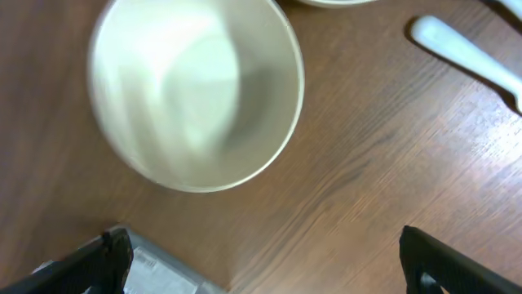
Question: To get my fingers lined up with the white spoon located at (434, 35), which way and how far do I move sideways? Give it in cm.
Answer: right: 14.8

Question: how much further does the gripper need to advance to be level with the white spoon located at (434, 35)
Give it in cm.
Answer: 17.1

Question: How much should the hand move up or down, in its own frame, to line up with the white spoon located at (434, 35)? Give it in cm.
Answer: up: 6.4

